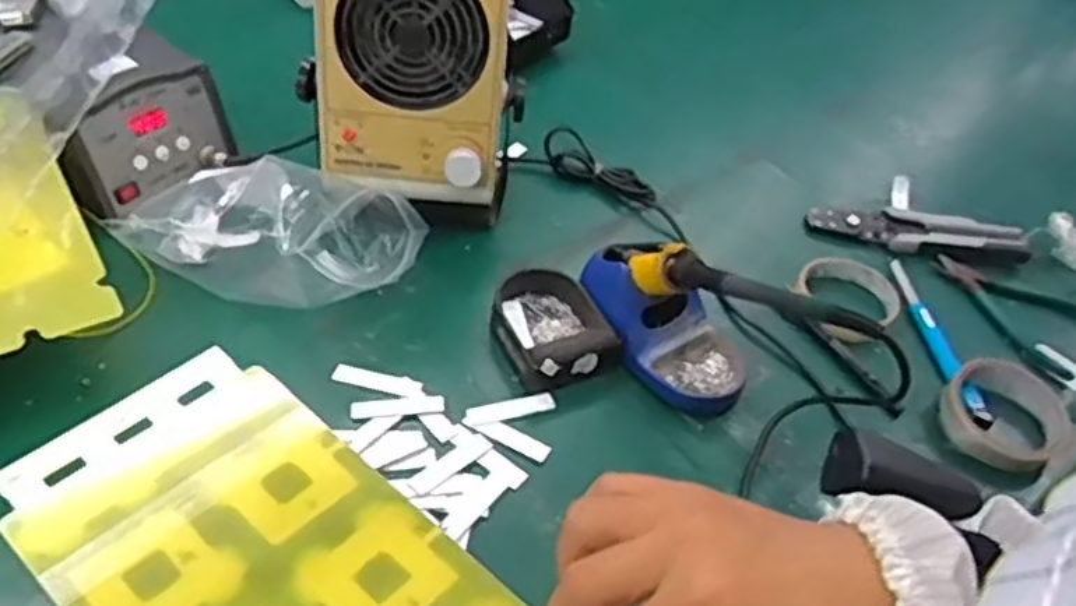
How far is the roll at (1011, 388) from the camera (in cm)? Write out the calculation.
Endpoints: (937, 417), (1070, 417)
Actual size ≈ 10.1 cm
Size in the image = 1070 - 937 = 133 px
Focal length ≈ 900 px
Distance = focal length · actual size / size in the image = 900 · 10.1 / 133 = 68.3 cm
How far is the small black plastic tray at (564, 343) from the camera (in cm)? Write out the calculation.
Endpoints: (518, 271), (580, 380)
Actual size ≈ 9.7 cm
Size in the image = √((580 - 518)² + (380 - 271)²) = 125 px
Distance = focal length · actual size / size in the image = 900 · 9.7 / 125 = 69.8 cm
